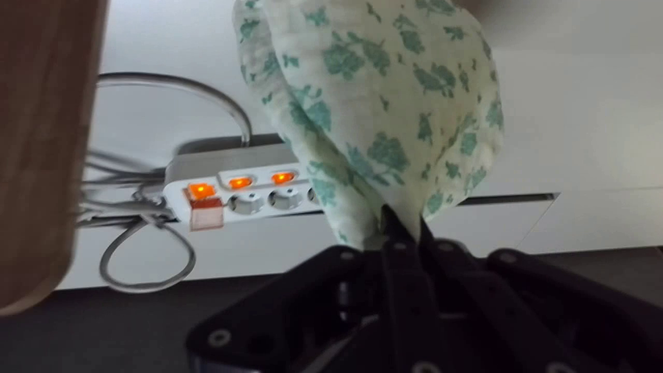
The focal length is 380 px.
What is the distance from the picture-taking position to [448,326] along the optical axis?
3.66 inches

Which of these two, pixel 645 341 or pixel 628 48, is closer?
pixel 645 341

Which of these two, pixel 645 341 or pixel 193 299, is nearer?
pixel 645 341

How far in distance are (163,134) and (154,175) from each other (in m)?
0.061

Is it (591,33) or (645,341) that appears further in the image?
(591,33)

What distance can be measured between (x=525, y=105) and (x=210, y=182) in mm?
342

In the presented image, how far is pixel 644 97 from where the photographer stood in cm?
42.5

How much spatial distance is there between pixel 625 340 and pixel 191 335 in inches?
4.09

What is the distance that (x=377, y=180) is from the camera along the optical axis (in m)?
0.148

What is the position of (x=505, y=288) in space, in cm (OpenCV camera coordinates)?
(4.4, 2.6, 9.7)

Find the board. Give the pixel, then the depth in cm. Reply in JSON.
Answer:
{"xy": [41, 130], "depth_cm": 13.3}

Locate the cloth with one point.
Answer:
[372,93]

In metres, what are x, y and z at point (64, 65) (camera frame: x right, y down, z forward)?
(-0.100, -0.046, 0.142)

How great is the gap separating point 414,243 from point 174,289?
586 millimetres

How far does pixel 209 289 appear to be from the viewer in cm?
62.7

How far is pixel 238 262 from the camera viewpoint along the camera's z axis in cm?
57.9

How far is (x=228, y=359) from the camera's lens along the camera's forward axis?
0.265ft

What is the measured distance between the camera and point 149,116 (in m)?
0.357

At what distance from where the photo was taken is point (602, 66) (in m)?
0.384

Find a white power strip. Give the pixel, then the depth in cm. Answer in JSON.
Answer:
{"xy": [243, 182], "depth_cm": 38.2}
